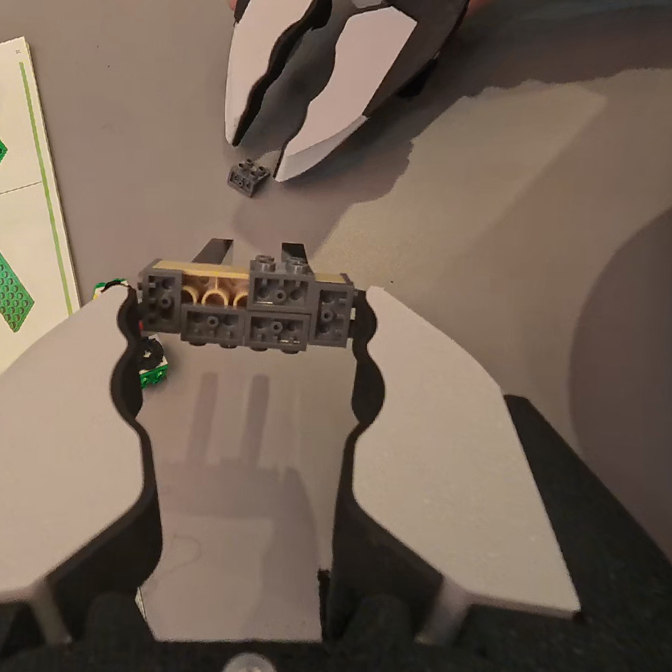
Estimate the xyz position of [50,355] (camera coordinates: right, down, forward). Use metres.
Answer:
(-0.055, 0.004, 0.092)

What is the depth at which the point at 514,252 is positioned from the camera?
0.930ft

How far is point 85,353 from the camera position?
0.307ft

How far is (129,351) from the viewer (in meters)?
0.096

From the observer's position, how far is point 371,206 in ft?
0.922

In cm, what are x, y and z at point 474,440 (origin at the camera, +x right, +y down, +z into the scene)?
(2.1, 1.7, 8.8)

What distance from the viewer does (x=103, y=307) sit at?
10.7cm

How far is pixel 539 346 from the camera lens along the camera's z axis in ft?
0.896

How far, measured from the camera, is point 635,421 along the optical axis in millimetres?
270

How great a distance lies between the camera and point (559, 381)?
0.886 feet

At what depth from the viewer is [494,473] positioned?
0.271ft

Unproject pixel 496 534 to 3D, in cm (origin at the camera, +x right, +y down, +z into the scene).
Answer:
(2.0, 2.6, 7.4)
